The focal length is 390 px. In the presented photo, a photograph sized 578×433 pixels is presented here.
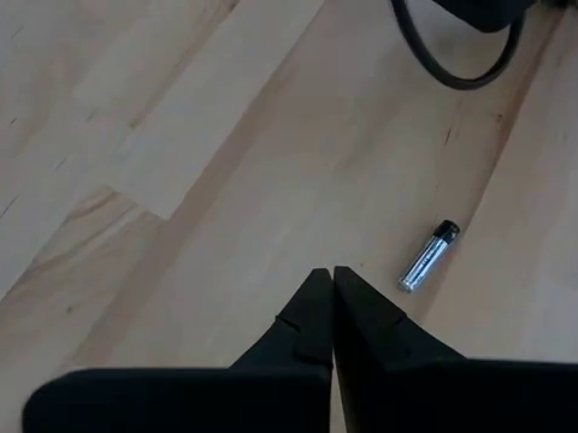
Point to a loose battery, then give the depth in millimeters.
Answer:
(428, 254), 200 millimeters

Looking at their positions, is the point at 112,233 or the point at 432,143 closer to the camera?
the point at 112,233

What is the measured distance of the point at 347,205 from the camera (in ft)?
0.699

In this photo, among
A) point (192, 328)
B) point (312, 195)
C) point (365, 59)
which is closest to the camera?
point (192, 328)

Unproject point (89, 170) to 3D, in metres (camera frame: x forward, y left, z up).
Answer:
(0.211, 0.108, 0.025)

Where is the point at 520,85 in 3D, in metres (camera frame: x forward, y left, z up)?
(0.241, -0.142, 0.080)

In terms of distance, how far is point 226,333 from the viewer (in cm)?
19.1

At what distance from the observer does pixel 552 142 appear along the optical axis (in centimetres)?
23.1

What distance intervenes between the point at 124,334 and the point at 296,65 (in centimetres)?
17.7

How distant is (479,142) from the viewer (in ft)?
0.750

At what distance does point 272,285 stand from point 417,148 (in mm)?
113

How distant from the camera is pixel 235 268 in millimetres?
200

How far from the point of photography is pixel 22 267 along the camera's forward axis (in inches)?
7.64

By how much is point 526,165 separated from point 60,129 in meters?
0.265

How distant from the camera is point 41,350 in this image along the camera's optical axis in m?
0.183

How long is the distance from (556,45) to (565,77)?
2.4cm

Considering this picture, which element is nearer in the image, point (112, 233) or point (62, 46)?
point (112, 233)

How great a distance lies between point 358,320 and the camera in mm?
74
